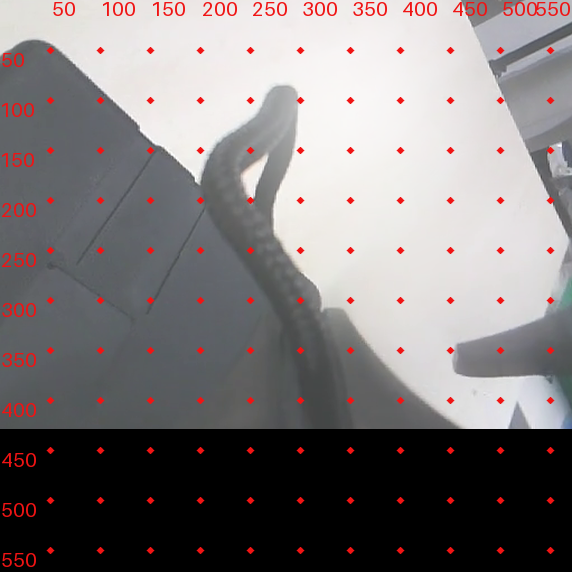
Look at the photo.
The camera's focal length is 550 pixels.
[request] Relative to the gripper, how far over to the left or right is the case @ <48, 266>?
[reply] left: 10.5 centimetres
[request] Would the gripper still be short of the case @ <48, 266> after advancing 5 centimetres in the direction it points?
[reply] yes
